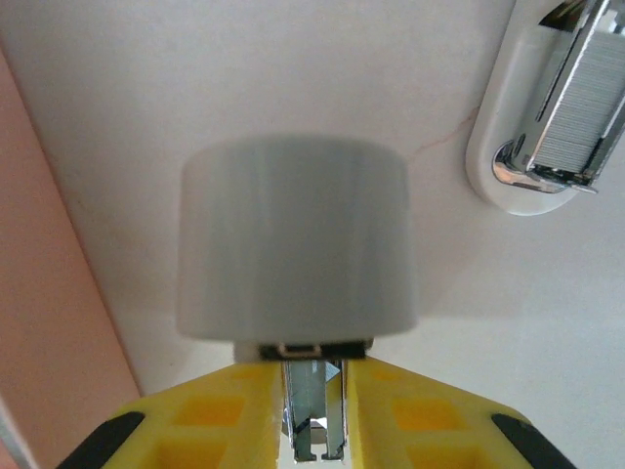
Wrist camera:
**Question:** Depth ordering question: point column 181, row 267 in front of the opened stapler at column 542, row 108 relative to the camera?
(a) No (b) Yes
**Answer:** (a) No

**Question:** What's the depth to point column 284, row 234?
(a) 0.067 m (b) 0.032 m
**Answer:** (a) 0.067 m

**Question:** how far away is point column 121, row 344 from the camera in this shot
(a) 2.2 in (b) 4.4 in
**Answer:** (b) 4.4 in

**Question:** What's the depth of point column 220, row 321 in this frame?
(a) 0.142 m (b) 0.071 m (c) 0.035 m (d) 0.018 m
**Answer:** (b) 0.071 m

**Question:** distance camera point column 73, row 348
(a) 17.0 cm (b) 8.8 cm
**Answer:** (b) 8.8 cm

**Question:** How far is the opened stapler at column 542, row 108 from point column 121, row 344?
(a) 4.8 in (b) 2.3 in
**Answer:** (a) 4.8 in

